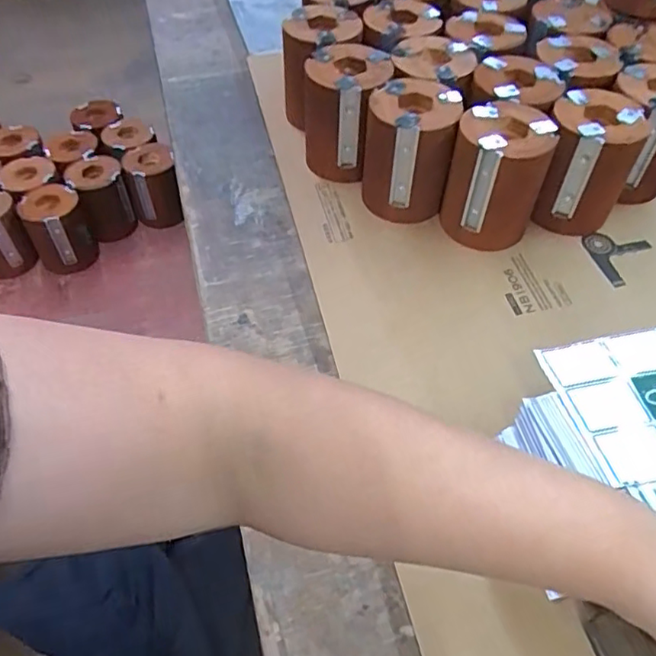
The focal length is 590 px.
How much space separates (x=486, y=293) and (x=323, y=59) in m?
0.26

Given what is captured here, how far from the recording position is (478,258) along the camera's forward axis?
52.8 centimetres

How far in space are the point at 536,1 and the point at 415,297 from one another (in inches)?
15.15

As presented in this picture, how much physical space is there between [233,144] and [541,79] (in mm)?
319

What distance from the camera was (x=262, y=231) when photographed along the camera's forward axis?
1.863 ft

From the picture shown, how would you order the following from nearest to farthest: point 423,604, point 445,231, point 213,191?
1. point 423,604
2. point 445,231
3. point 213,191

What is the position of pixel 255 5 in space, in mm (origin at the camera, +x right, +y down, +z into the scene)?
(-108, -479, 881)

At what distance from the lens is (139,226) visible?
886 millimetres

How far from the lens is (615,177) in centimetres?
51.4

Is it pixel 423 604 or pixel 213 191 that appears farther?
pixel 213 191

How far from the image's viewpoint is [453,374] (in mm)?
469

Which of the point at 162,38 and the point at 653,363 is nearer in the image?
the point at 653,363

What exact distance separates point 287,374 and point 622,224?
45.4 cm

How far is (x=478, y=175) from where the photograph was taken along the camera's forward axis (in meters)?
0.49

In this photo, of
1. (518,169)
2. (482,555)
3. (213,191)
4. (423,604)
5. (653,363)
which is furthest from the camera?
(213,191)

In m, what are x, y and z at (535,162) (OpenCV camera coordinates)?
(0.169, -0.135, 0.482)

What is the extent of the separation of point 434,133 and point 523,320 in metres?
0.17

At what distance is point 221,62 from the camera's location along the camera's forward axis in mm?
774

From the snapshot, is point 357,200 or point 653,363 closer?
point 653,363

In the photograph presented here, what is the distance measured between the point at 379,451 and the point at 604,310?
34.3 centimetres

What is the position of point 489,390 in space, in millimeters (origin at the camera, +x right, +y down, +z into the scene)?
(124, 48, 456)

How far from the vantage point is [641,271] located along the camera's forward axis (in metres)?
0.52

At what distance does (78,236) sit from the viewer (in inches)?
32.27
